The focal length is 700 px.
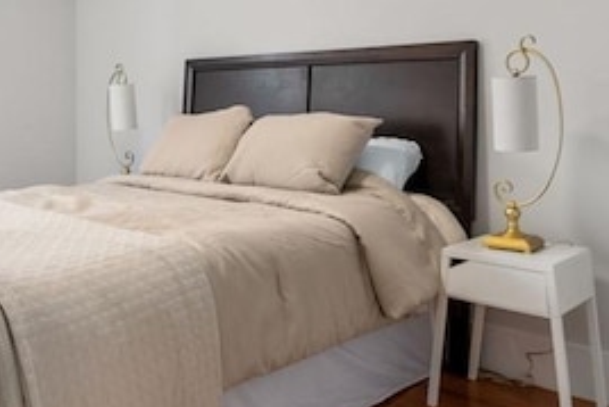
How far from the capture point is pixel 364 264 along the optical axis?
2.47m

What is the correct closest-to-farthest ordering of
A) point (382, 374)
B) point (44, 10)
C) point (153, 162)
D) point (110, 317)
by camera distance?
point (110, 317) < point (382, 374) < point (153, 162) < point (44, 10)

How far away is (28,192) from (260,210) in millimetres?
973

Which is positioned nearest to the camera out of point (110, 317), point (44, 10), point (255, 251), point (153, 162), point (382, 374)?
point (110, 317)

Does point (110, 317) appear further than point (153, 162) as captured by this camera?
No

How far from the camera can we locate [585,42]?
2.78 m

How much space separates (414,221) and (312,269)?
0.66 meters

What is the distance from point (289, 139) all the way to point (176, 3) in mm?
1602

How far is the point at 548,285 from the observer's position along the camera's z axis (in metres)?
2.41

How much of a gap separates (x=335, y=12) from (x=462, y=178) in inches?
40.4

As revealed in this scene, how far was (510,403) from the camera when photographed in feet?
9.27

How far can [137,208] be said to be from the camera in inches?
98.8

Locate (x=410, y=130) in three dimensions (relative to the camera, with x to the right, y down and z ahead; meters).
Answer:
(0.44, -0.33, 3.16)

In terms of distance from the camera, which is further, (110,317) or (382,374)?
(382,374)

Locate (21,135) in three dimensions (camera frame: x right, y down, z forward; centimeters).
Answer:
(-187, -44, 434)

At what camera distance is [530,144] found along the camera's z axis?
256 cm

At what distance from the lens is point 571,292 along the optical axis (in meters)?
2.52

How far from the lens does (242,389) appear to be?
6.85 ft

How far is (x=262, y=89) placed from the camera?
3.62 meters

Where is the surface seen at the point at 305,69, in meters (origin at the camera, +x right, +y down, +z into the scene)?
(0.00, -0.67, 3.47)

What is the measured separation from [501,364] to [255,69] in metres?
1.78

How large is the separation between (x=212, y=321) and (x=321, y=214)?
76 cm
